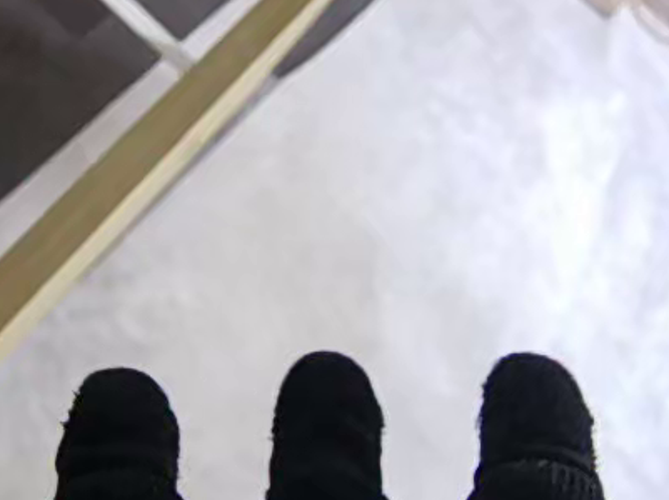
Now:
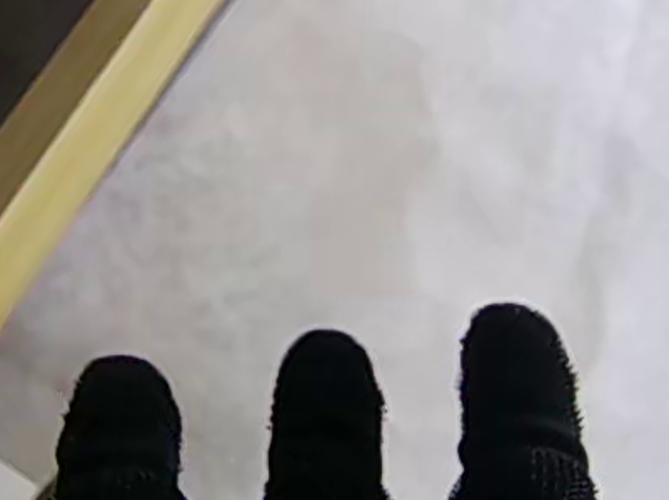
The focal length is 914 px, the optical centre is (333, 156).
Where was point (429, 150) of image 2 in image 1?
[371, 342]
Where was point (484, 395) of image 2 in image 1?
on the gripper
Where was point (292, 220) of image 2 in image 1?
[220, 397]
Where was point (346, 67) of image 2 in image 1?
[301, 244]
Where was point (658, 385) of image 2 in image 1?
out of view
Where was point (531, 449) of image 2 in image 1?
on the gripper
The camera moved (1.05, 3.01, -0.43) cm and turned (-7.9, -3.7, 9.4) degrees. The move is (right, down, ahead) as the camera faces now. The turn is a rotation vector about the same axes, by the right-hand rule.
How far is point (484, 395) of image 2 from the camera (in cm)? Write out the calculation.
In image 1: it moves with the camera, so can't triangulate
Estimated depth ≈ 13.1 cm
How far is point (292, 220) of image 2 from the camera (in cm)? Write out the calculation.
In image 1: (220, 397)
Lens distortion: small
With the camera's turn undone = (220, 397) rotated by (7.9, 3.7, -9.4) degrees = (311, 276)
Shift in y = 276 - 220 = 56 px
Pixels from centre = 276 - 156 = 120 px
Depth = (focal length × move down - pixels from centre × move ahead) / shift = (914 × 3.01 - 120 × (-0.43)) / 56 = (2751.14 - (-51.6)) / 56 = 2802.74 / 56 = 50.0 cm
